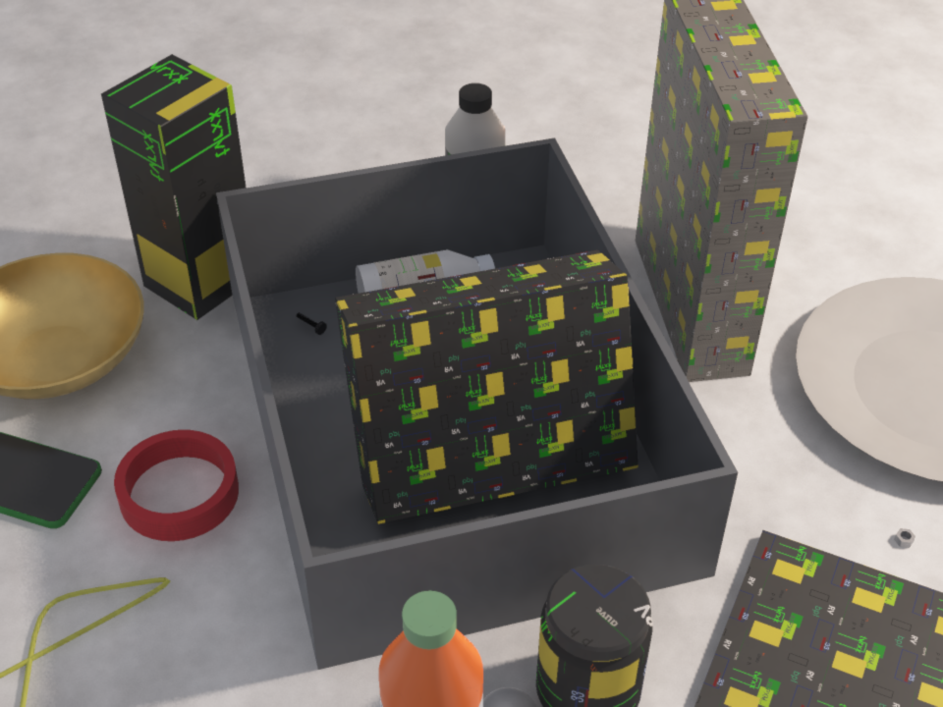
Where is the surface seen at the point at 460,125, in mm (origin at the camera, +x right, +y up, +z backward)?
(-10, 207, -1214)

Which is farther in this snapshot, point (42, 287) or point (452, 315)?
point (42, 287)

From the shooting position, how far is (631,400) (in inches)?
40.02

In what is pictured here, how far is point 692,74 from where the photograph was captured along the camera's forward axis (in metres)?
1.03

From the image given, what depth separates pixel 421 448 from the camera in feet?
3.23

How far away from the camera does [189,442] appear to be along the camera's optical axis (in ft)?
3.50

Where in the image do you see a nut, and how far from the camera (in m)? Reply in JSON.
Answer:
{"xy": [906, 534], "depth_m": 1.026}

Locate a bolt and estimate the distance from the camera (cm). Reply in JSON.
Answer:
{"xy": [317, 326], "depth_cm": 116.9}

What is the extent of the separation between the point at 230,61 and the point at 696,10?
2.036ft

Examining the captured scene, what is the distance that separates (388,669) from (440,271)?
467mm

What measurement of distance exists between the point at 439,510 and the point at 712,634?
8.62 inches

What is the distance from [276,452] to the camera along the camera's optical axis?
3.062 feet

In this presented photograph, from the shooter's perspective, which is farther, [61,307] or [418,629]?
[61,307]

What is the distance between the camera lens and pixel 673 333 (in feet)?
3.83

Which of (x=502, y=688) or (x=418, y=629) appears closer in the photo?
(x=418, y=629)

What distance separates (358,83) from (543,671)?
77.9 cm

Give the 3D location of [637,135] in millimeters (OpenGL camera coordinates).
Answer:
(173, 227, -1396)

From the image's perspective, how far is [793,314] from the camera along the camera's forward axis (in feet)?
3.95

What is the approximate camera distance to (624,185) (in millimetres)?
1336
